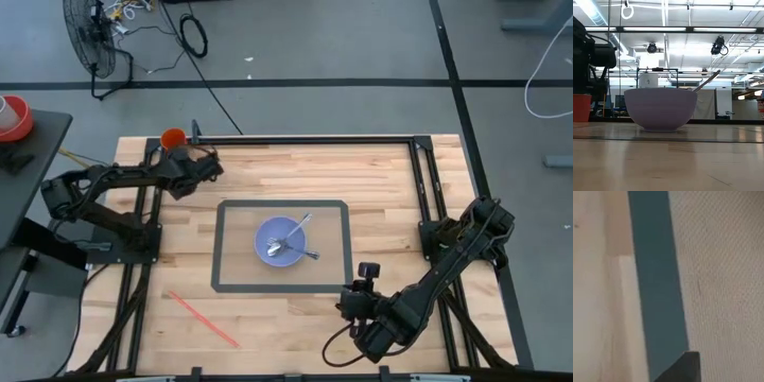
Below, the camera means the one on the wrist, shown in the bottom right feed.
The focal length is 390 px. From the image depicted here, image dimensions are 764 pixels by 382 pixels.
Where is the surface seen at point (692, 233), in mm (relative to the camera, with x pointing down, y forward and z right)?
(-32, 242, 15)

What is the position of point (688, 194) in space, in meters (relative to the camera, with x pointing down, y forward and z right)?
(-0.058, 0.248, 0.013)

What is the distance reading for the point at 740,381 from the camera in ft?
0.753

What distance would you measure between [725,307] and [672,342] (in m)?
0.041

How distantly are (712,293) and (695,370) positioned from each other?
14.8 cm

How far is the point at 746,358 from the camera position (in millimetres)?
234

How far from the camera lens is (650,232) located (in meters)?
0.233

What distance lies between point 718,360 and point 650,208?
9.9 cm

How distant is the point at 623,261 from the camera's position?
0.224m

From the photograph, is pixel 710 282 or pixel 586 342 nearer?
pixel 586 342

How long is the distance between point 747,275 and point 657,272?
6.0 centimetres

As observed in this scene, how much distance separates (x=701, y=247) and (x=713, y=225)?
0.058 ft

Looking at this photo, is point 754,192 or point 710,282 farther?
point 754,192

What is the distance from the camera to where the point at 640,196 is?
23.6 centimetres

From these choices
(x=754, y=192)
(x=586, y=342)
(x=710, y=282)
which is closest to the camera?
(x=586, y=342)

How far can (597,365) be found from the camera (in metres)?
0.206

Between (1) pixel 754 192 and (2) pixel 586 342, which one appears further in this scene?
(1) pixel 754 192

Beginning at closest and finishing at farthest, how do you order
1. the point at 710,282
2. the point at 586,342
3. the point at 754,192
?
the point at 586,342 < the point at 710,282 < the point at 754,192

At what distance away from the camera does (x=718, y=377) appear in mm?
225

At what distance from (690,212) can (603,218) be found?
5.4cm

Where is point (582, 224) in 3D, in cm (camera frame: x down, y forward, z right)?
(-3.4, 22.1, -4.7)

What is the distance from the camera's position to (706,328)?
23.1 centimetres

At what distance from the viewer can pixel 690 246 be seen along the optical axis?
0.786 feet
